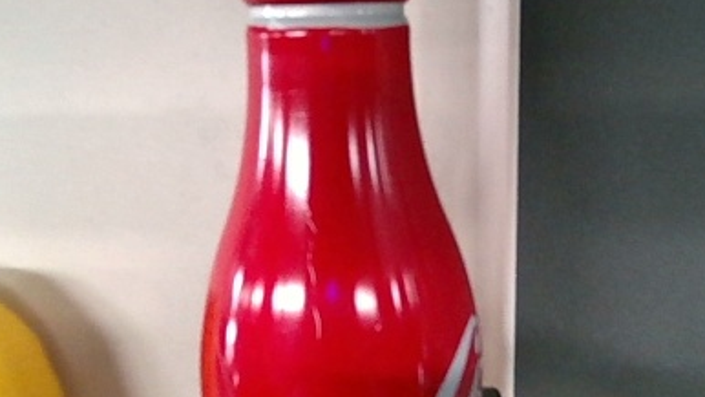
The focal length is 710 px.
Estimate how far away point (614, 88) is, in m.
0.177
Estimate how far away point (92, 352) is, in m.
0.196
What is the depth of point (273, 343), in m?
0.109
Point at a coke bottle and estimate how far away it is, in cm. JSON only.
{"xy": [340, 348], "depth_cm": 10.7}
